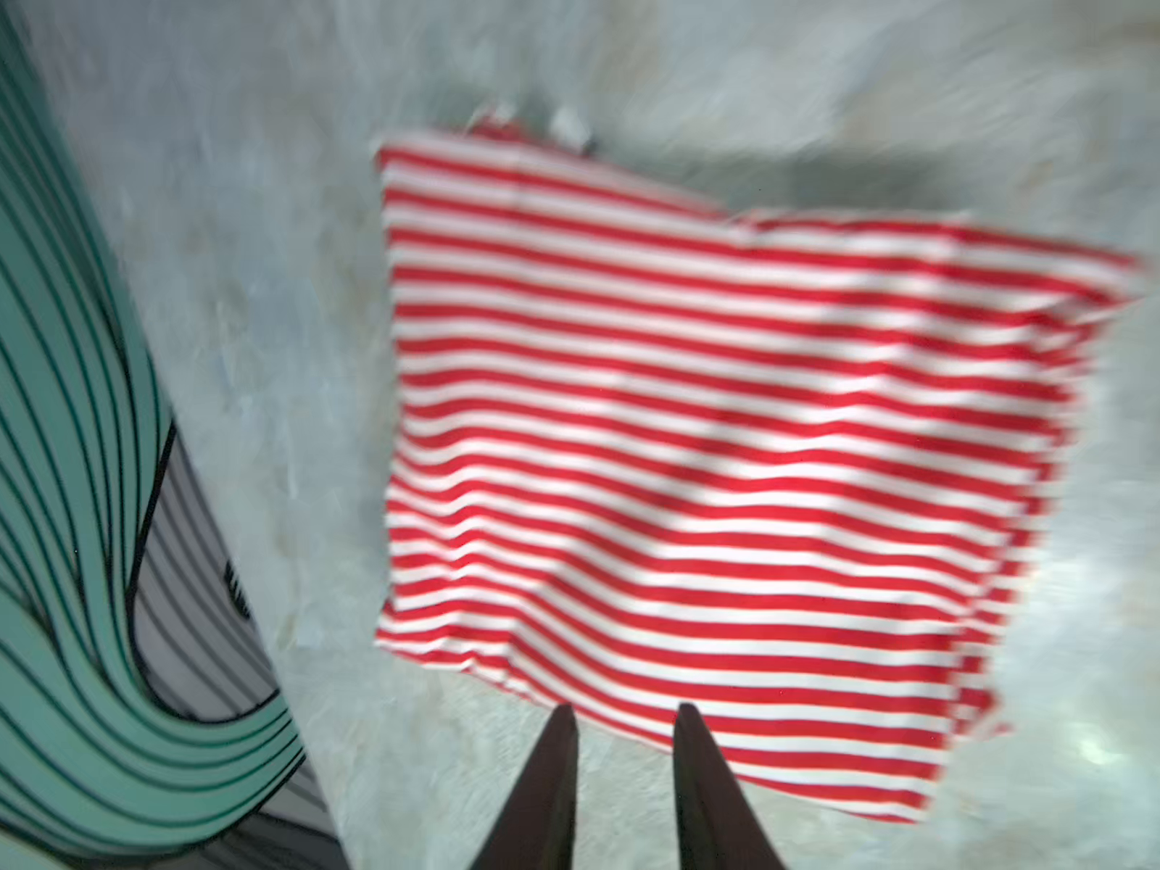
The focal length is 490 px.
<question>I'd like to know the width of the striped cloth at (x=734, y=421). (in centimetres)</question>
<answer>23.6cm</answer>
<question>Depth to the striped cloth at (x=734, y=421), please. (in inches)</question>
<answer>6.6in</answer>
